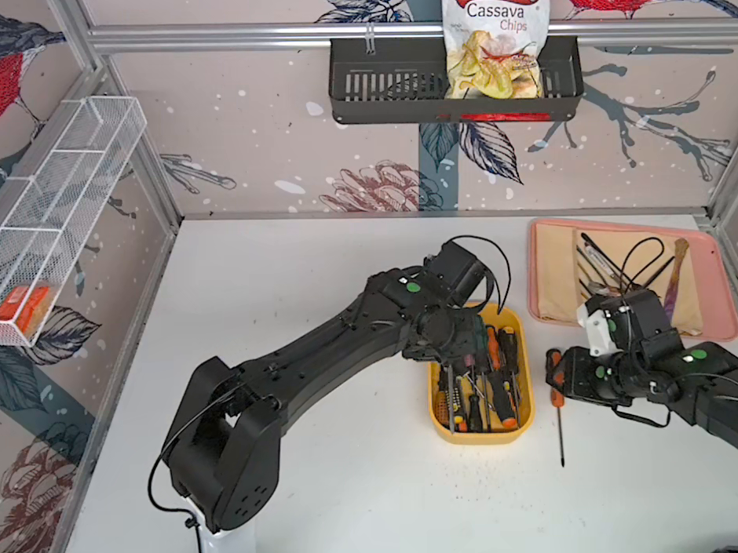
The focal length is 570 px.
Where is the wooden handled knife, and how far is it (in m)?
(682, 244), 1.167 m
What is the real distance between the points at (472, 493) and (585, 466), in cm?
18.2
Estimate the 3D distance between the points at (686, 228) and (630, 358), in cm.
64.5
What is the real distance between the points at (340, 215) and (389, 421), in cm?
51.7
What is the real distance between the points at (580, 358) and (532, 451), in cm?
22.9
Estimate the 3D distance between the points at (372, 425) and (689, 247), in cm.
73.1
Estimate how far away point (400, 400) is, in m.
0.96
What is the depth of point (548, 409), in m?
0.95
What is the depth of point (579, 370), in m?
0.75
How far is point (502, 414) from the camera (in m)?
0.89
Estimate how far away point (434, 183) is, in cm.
123.9
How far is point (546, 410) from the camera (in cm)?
94.5
